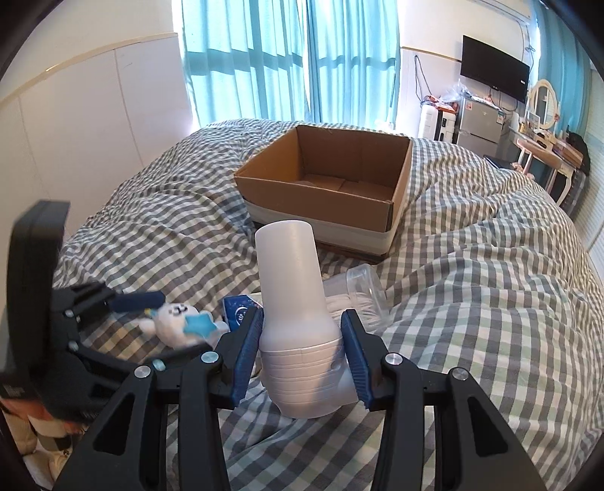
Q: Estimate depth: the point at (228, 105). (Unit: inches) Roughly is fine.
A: It's about 45 inches away.
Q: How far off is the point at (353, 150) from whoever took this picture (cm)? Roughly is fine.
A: It's roughly 38 centimetres from the lens.
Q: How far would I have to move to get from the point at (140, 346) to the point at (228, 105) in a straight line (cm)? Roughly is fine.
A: Looks like 142 centimetres.
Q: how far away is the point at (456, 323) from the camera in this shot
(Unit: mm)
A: Estimated at 141 millimetres.
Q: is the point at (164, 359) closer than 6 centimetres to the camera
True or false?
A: false
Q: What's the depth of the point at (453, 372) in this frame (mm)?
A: Approximately 61 millimetres.
